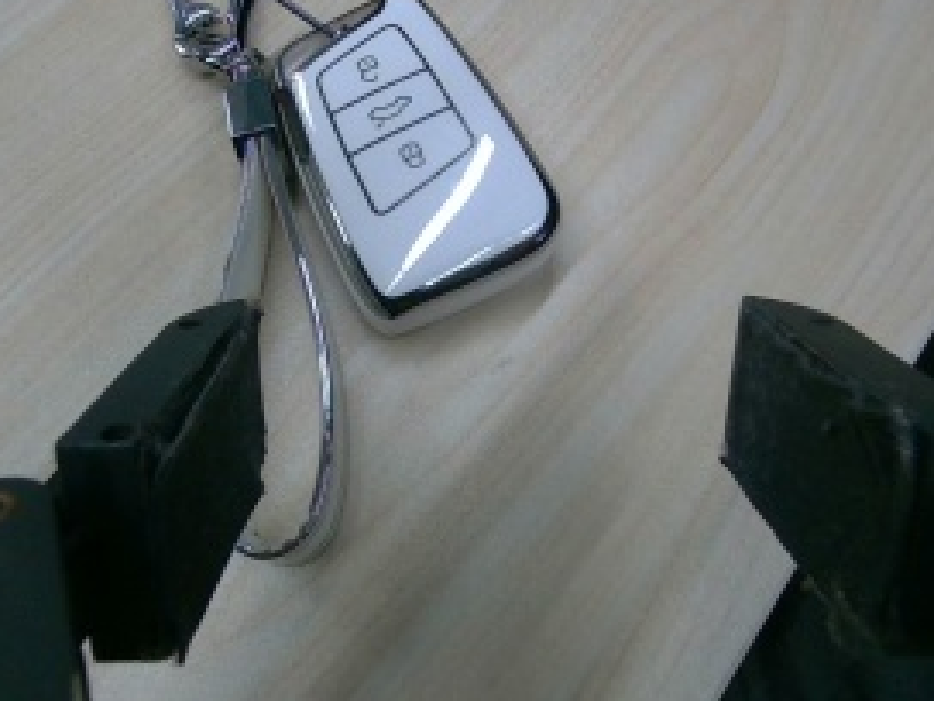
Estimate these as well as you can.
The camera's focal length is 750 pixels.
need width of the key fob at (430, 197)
Something like 3.9 centimeters.
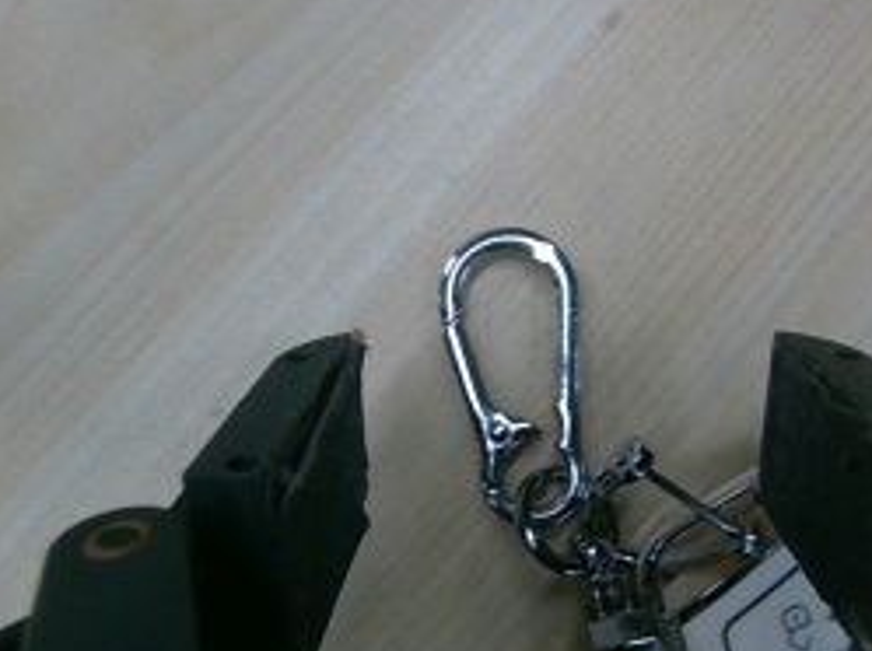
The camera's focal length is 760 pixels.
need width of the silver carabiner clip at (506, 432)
Something like 1.8 centimeters.
